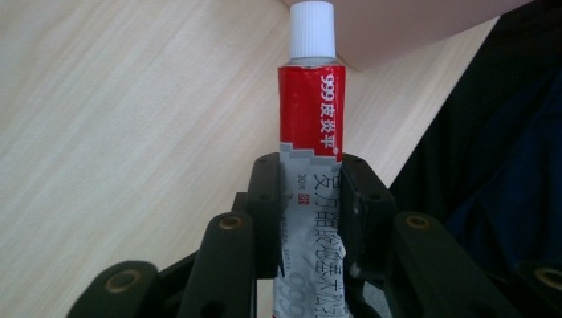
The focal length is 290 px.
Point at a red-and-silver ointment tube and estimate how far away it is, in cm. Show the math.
Location: (309, 288)
Opposite edges: (281, 159), (341, 159)
Apparent span = 341 - 281 = 60 px
Physical span ≈ 2.0 cm
Depth = focal length × physical span / apparent span = 290 × 2.0 / 60 = 9.7 cm
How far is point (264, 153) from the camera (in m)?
0.203
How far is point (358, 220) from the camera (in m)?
0.077
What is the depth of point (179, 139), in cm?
18.7
